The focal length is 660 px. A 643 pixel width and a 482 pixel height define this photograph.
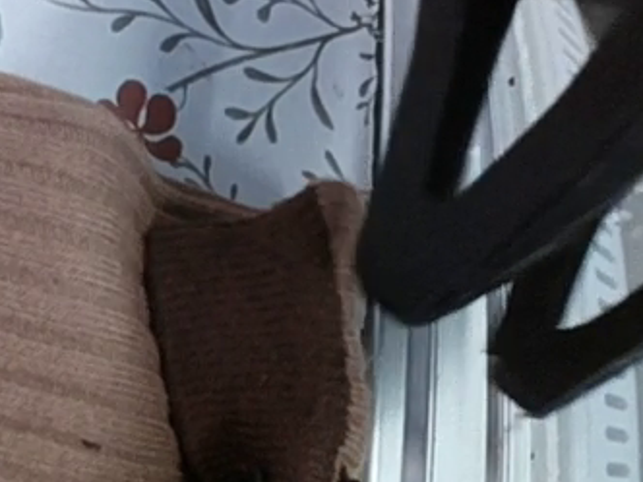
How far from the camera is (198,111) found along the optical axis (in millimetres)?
124

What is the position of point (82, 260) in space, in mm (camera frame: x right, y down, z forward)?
(-33, 3, 86)

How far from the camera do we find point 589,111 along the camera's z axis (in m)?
0.066

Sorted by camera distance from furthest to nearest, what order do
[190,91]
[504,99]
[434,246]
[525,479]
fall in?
[504,99] > [525,479] > [190,91] > [434,246]

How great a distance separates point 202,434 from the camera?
0.298ft

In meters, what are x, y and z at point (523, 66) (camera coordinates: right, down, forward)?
(0.072, -0.061, 0.221)

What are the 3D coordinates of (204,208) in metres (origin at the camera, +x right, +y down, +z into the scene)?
(-0.020, -0.006, 0.114)

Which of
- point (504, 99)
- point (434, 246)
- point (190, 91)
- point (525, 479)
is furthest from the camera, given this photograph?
point (504, 99)

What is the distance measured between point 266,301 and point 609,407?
151 millimetres

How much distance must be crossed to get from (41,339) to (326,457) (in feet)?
0.132

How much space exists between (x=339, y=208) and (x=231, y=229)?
1.6cm

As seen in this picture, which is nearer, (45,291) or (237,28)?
(45,291)

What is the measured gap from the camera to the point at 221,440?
0.090m

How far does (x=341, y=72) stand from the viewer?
0.156 m

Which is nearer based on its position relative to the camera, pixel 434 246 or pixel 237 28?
pixel 434 246

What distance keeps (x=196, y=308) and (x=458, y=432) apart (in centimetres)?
8.1

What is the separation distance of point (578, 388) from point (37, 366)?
0.083 metres

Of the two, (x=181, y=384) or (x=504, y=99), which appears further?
(x=504, y=99)

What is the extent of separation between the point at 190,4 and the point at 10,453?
0.096 m

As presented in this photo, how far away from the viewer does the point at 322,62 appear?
153mm

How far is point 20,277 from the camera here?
81 mm

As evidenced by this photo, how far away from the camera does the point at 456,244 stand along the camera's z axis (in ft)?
0.245

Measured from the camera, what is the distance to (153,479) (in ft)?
0.282
